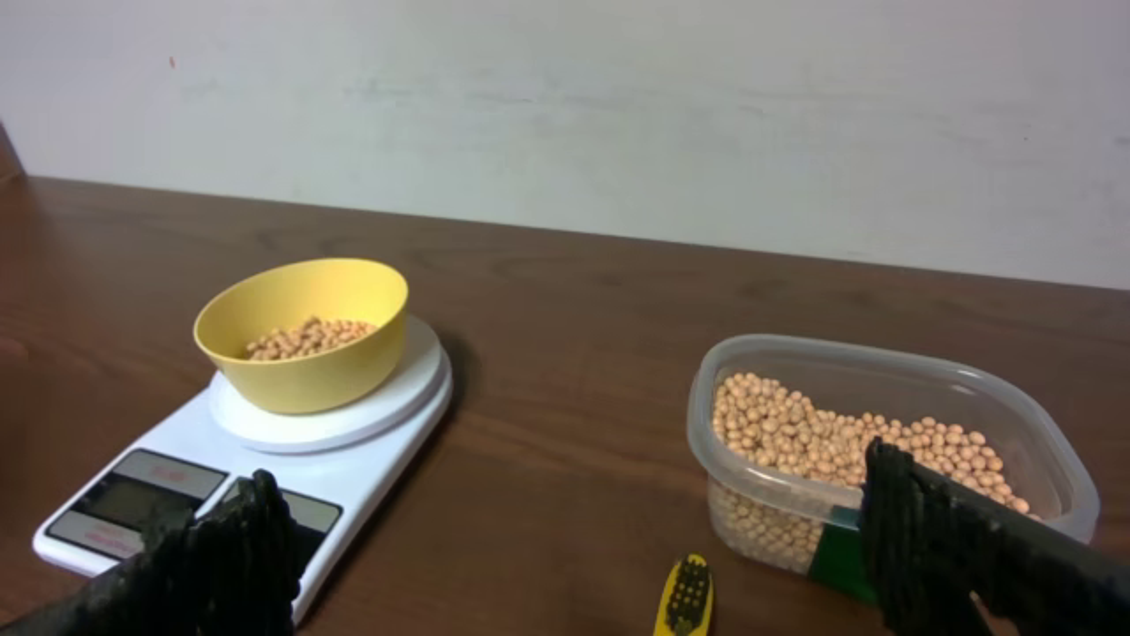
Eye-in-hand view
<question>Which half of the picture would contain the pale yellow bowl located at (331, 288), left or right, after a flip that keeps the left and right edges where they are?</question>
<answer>left</answer>
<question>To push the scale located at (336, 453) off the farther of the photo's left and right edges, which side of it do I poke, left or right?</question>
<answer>left</answer>
